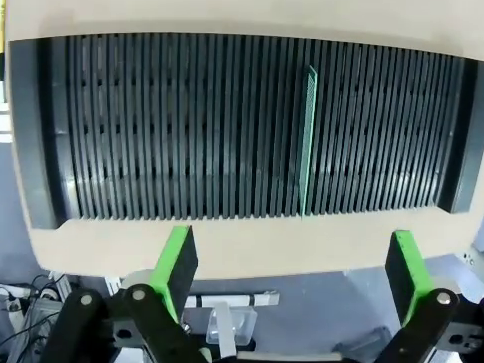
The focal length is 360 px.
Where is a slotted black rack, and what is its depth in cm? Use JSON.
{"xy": [138, 126], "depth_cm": 30.2}
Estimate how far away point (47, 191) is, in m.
0.275
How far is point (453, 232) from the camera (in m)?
0.457
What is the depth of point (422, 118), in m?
0.362
